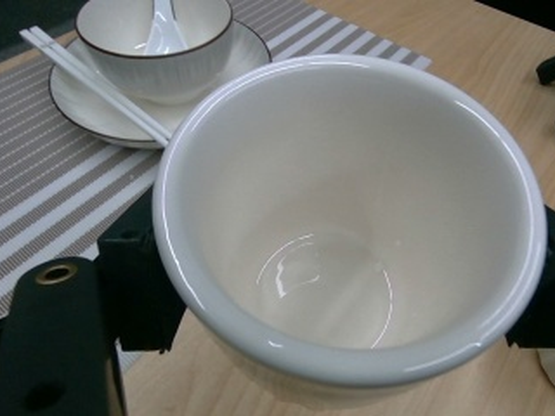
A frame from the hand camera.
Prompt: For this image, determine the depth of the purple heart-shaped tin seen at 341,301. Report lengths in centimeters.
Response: I don't see a purple heart-shaped tin.

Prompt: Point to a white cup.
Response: 347,226

